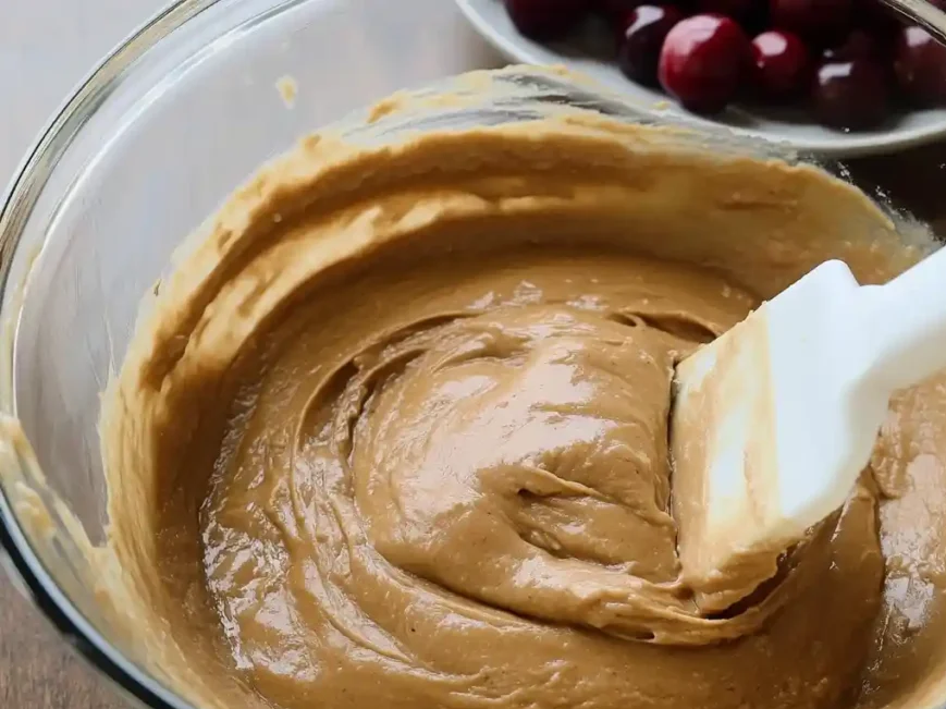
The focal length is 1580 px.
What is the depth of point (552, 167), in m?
0.36
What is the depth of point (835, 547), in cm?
32.3
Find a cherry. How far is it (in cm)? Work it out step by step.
Location: (704, 61)
Edge pixels: (686, 107), (725, 15)
Size in the image = √((725 - 686)² + (107 - 15)²) = 100 px
Real size ≈ 2.2 cm
Distance from the camera = focal length · real size / size in the image = 1580 · 2.2 / 100 = 34.8 cm
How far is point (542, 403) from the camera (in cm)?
33.1
